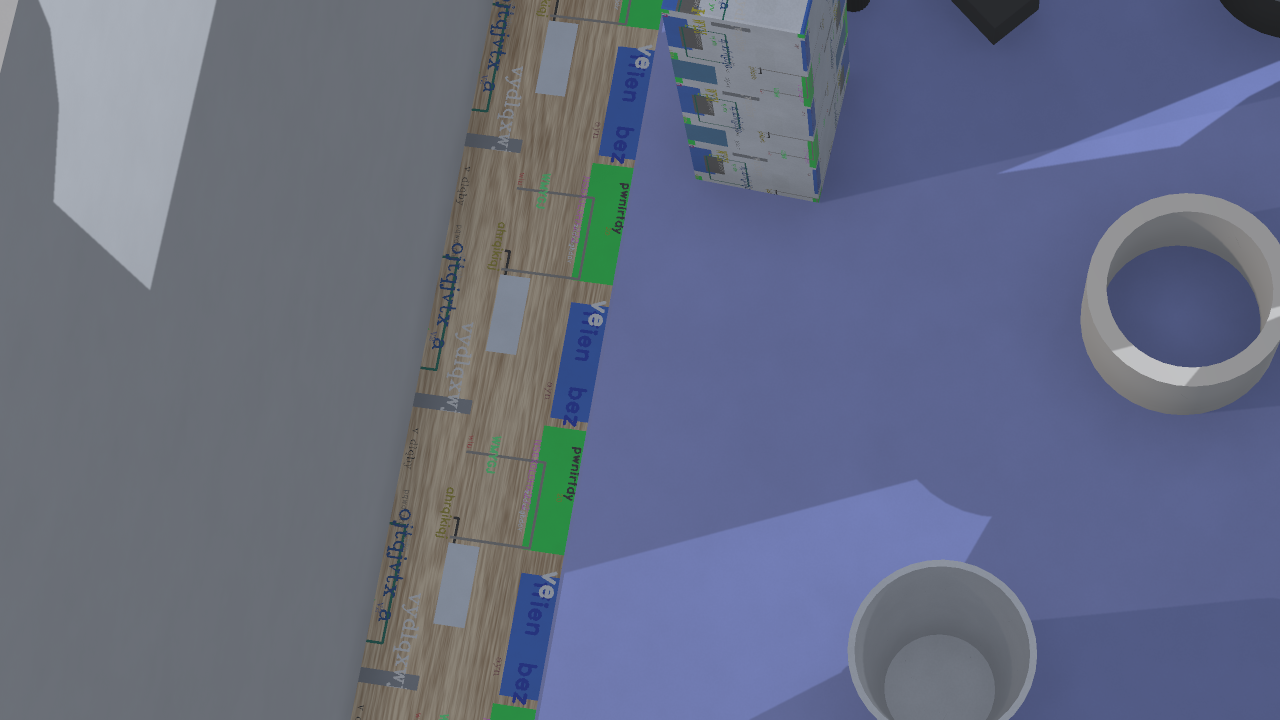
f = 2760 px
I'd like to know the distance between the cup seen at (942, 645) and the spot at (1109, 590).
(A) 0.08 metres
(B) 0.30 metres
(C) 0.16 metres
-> A
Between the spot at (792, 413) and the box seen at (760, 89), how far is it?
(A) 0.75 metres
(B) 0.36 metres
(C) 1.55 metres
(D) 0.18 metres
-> D
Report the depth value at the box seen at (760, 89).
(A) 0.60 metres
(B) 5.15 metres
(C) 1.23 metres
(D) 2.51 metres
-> C
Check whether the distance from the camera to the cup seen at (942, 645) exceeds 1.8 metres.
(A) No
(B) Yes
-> A
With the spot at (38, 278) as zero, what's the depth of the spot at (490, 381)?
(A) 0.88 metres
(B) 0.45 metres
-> A
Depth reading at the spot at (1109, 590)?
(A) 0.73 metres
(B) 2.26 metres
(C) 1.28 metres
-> C
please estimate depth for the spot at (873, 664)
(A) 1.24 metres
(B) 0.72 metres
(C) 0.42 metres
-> A
